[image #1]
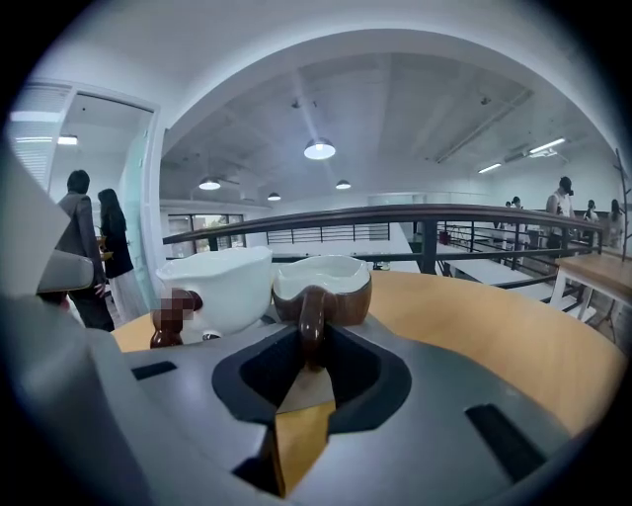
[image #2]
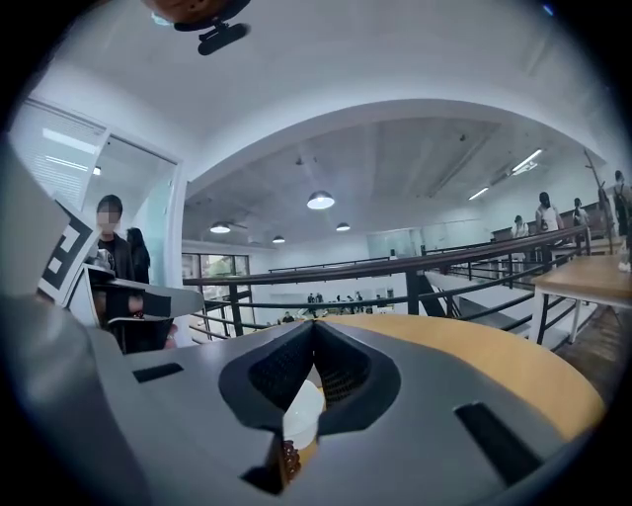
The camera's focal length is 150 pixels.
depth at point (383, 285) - 5.59 m
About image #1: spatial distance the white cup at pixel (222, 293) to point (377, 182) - 5.97 m
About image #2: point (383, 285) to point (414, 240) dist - 2.14 m
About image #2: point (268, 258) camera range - 7.00 m
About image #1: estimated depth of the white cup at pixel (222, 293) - 0.09 m
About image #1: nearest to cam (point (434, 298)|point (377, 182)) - point (434, 298)
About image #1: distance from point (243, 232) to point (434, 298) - 0.91 m
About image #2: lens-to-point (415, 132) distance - 2.34 m
